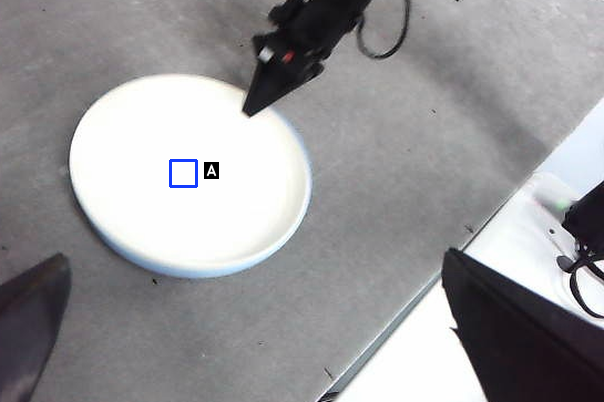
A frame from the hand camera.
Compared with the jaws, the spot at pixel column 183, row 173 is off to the left.
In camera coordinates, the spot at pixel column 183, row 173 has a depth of 46.3cm.
